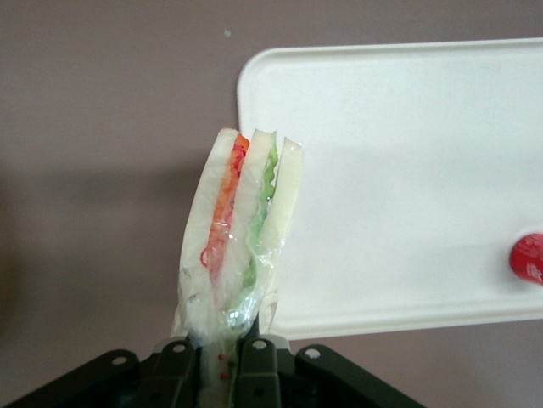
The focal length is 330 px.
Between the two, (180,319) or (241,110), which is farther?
(241,110)

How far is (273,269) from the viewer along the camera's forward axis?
5.92 inches

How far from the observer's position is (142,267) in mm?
317

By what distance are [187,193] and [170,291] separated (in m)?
0.101

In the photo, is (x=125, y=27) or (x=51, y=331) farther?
(x=51, y=331)

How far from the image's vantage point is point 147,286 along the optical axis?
32.2 centimetres

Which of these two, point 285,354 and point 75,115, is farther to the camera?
point 75,115

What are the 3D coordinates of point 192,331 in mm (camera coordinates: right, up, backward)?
(-32, -48, -129)

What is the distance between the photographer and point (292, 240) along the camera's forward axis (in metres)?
0.315

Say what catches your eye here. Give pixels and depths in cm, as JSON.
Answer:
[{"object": "sandwich", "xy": [239, 230], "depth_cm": 15.2}]

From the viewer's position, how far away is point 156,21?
0.271 m

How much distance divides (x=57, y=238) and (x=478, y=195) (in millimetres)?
404

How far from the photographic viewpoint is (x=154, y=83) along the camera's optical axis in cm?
28.2

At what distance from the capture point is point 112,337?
331mm

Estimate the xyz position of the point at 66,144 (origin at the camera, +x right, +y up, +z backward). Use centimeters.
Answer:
(-18.3, 5.6, -28.9)

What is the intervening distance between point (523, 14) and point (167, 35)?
30.6 centimetres

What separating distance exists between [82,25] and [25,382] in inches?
13.74

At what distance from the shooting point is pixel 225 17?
0.273 metres
